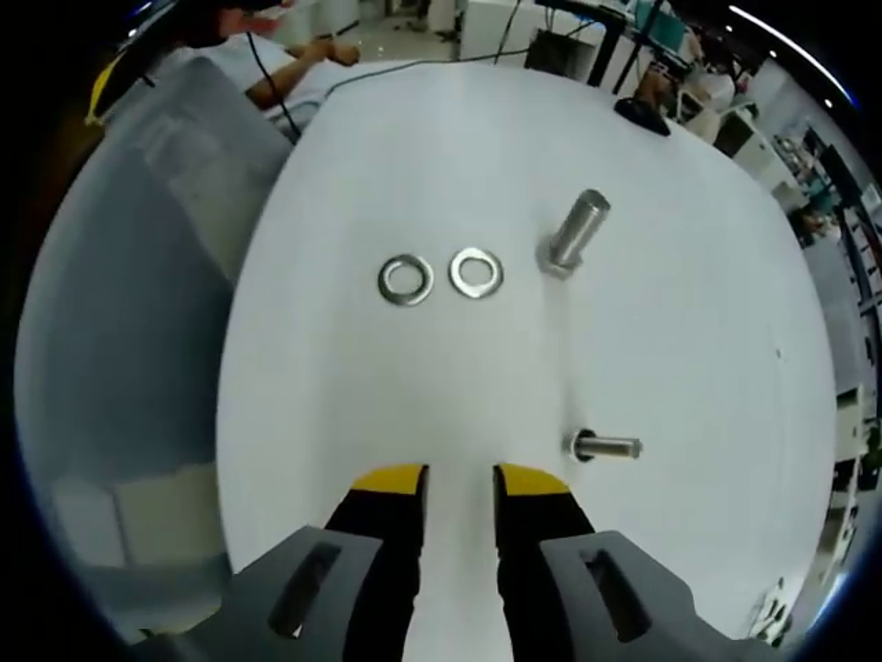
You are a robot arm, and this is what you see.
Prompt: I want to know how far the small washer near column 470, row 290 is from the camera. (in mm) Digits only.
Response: 178

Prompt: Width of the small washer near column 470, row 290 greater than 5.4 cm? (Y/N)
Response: N

